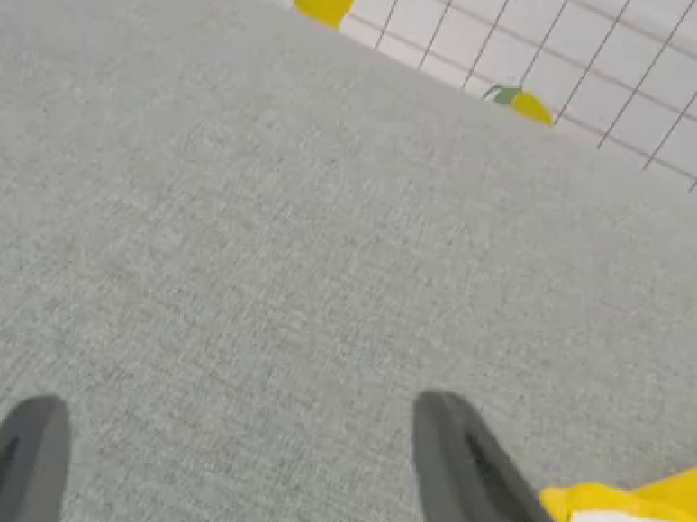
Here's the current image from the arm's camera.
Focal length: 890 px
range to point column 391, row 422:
9.1in
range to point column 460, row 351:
10.3in
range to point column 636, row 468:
9.8in
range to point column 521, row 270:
12.1in
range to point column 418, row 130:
14.8in
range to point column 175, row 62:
13.8in
